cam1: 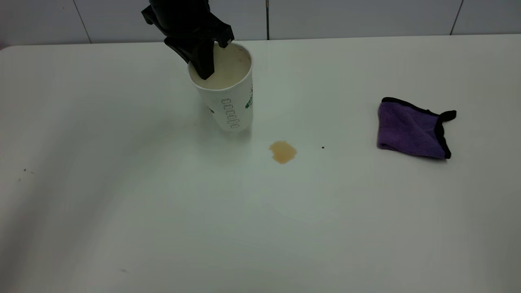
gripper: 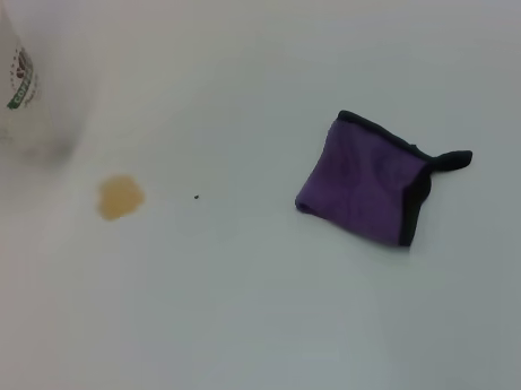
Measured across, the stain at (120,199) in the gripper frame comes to 4.1 centimeters.
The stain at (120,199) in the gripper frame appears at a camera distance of 59.5 centimeters.
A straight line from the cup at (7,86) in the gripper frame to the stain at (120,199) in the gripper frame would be 12.2 centimeters long.
